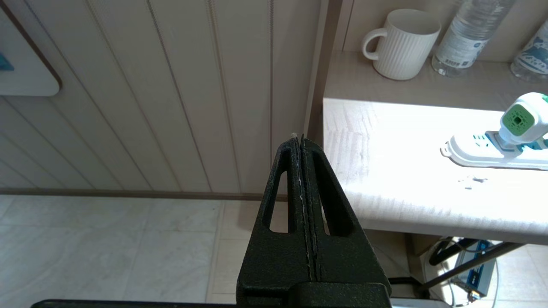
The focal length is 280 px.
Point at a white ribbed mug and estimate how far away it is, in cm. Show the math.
Position in the image: (404, 41)
Edges: (377, 29), (427, 56)
Apparent span = √((427 − 377)² + (56 − 29)²) = 57 px
True span ≈ 10.8 cm
Depth = focal length × true span ÷ apparent span = 280 × 10.8 ÷ 57 = 53.1 cm
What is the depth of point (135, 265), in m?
1.08
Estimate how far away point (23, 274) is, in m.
1.06
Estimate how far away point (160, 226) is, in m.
1.19
